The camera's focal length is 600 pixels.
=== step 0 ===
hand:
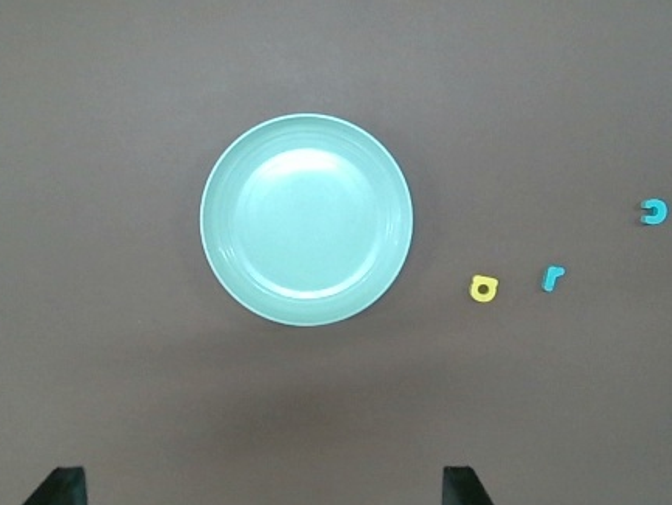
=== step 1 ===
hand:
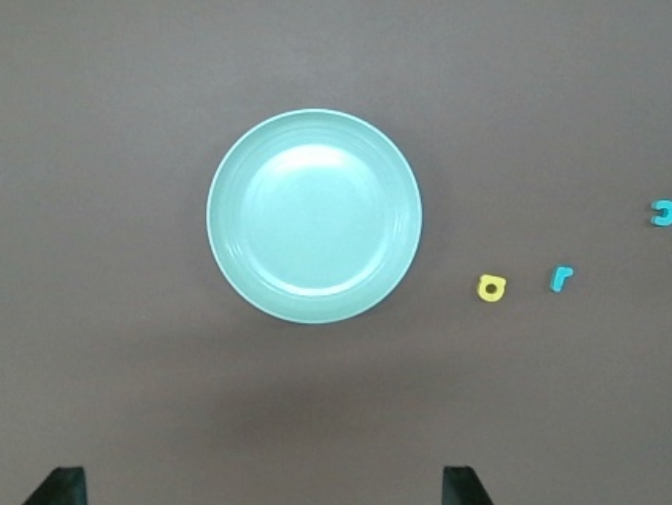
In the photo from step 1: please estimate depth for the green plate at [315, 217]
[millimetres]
570
